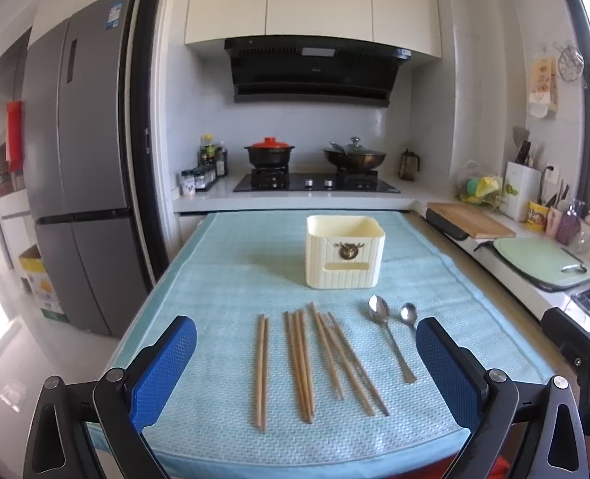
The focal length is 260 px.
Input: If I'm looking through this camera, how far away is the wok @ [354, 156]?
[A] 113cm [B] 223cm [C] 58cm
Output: [A]
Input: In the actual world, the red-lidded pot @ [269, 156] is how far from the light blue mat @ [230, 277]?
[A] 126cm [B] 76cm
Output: [B]
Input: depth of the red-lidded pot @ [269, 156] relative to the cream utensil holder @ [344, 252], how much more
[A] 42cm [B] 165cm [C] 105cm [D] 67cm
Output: [D]
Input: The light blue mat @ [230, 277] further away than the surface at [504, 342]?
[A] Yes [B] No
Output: [A]
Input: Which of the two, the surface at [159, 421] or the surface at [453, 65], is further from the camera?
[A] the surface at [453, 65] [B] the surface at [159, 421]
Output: [A]
